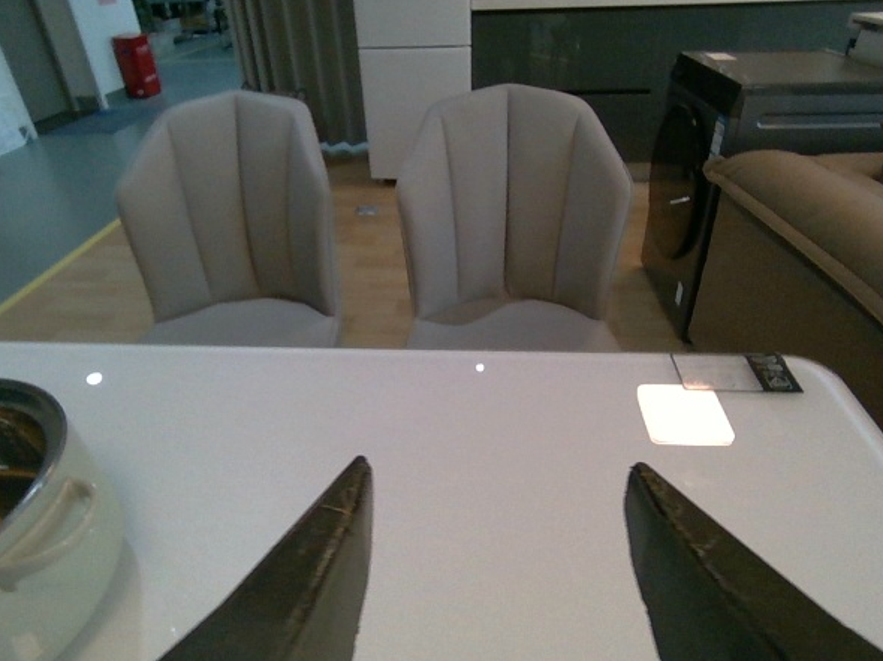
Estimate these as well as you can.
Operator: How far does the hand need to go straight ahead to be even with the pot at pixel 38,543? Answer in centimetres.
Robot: The along-axis distance from the fingertips to the pot at pixel 38,543 works out to 18 cm.
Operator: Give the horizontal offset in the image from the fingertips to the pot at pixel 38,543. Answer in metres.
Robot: In the left-right direction, the pot at pixel 38,543 is displaced from the claw by 0.26 m left.
